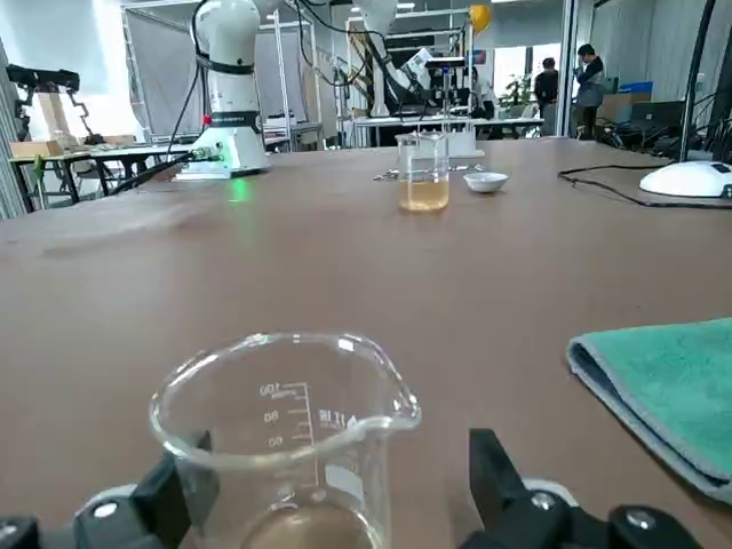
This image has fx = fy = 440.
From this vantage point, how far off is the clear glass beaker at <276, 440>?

14.6 cm

